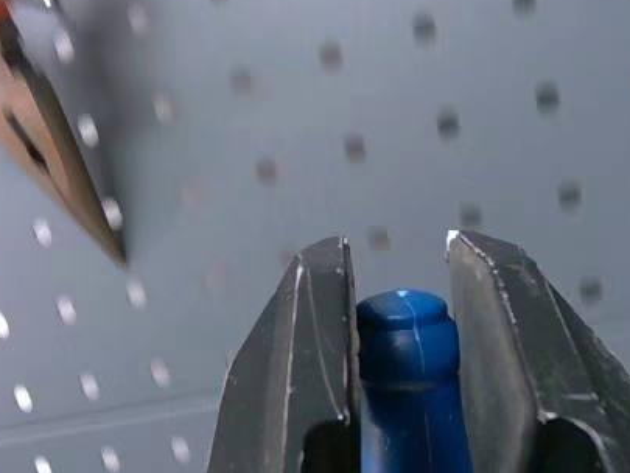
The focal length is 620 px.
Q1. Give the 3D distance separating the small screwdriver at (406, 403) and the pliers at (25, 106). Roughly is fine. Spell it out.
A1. five inches

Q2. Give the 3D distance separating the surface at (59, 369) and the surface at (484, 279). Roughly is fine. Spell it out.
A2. six inches

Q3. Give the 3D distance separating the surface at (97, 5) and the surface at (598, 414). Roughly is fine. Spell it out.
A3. six inches

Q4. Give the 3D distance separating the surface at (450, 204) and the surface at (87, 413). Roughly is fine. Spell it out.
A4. five inches

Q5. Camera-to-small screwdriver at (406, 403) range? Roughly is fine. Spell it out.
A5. four inches

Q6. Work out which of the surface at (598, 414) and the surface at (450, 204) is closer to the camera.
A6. the surface at (598, 414)

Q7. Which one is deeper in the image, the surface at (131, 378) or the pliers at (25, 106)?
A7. the surface at (131, 378)

